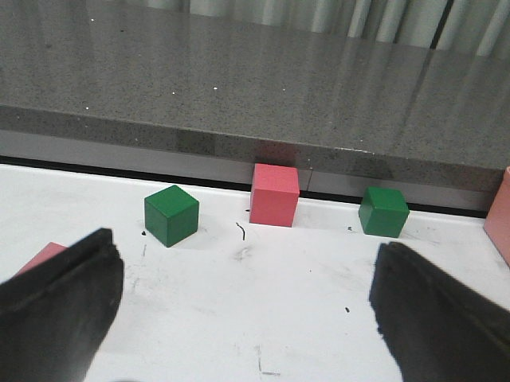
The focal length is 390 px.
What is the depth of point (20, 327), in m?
0.065
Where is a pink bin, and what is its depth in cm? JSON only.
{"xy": [496, 226], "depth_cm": 55.5}
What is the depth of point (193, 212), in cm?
48.1
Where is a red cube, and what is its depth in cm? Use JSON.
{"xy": [275, 187], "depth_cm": 50.7}
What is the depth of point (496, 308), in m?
0.073
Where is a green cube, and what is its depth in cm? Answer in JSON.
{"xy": [170, 208], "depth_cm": 46.4}
